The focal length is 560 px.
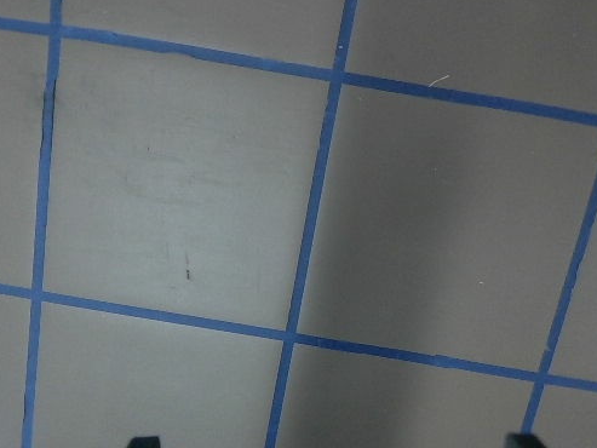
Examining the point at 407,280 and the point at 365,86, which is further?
the point at 407,280

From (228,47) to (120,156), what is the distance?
13.3cm

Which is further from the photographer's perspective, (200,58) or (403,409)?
(403,409)

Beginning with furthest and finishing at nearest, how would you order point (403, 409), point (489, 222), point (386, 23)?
1. point (403, 409)
2. point (489, 222)
3. point (386, 23)

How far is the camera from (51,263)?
513 mm

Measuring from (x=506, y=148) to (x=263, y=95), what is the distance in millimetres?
214

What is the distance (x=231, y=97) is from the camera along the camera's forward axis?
48.3cm

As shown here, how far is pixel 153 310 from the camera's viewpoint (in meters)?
0.52

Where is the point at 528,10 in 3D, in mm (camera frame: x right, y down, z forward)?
(188, -175, 467)

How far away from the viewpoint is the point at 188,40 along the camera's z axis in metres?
0.47

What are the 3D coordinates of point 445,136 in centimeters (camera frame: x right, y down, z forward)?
(12.6, -7.5, 48.7)

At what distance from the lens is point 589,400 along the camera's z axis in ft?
1.75

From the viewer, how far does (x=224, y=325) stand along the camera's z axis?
522 mm

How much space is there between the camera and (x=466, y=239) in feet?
1.65

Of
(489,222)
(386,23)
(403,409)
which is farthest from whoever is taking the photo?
(403,409)

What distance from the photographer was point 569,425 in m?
0.54

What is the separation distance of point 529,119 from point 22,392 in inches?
21.06

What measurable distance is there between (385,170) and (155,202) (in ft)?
0.68

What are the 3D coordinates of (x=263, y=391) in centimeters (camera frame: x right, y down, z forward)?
(-3.4, 16.2, 53.5)

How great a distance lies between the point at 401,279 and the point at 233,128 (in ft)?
0.66

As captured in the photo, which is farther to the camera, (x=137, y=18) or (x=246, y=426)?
(x=246, y=426)

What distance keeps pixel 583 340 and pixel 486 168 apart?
189mm

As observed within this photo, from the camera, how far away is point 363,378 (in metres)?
0.53
